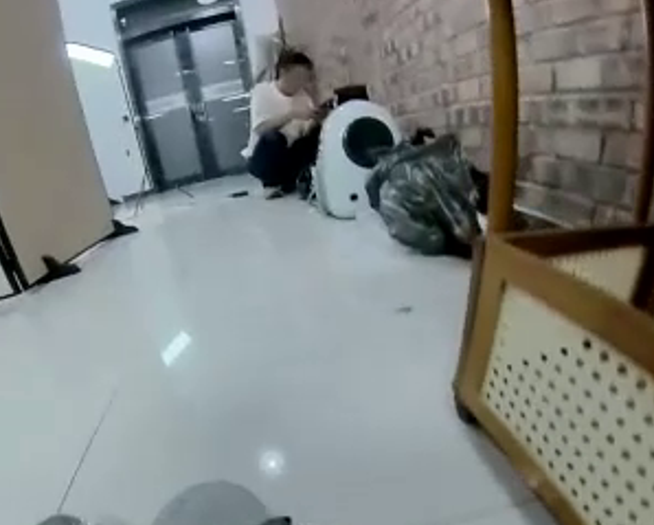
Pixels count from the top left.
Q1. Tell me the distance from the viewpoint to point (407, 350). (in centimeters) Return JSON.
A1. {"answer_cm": 43.9}

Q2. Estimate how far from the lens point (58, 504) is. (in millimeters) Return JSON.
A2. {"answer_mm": 211}

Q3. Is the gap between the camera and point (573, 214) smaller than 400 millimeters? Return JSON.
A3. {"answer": false}

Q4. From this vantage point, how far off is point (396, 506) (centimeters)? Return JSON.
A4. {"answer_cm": 22.3}

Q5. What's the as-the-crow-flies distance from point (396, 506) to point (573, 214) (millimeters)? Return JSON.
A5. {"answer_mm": 600}

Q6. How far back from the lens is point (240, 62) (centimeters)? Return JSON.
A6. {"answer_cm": 457.2}

